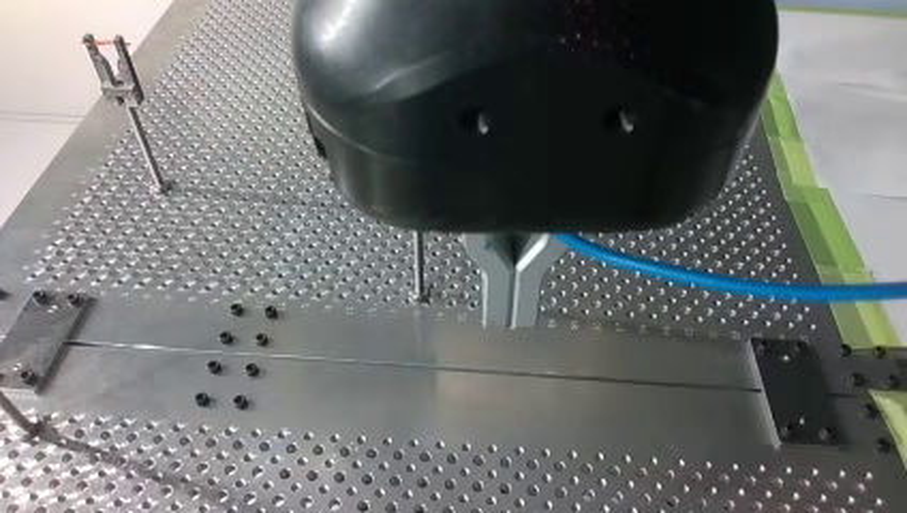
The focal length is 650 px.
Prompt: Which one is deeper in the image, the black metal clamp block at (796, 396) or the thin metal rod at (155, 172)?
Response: the thin metal rod

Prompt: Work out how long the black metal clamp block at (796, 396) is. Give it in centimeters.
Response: around 9.5 cm

